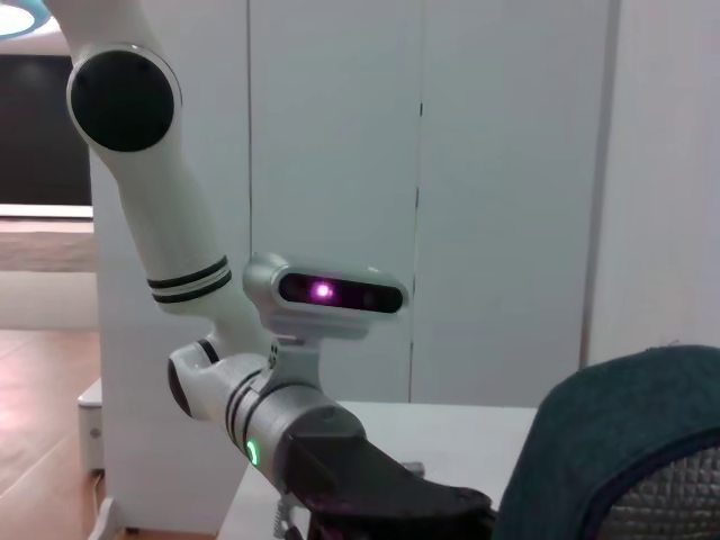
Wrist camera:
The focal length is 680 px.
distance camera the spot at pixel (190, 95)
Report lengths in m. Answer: 1.443 m
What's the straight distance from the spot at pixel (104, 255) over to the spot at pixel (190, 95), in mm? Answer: 419 mm
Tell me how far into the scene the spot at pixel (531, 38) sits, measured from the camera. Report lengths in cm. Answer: 131.3 cm
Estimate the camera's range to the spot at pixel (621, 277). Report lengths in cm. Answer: 124.3 cm
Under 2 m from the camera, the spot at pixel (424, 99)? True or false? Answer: true
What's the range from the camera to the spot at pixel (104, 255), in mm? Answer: 1554 mm
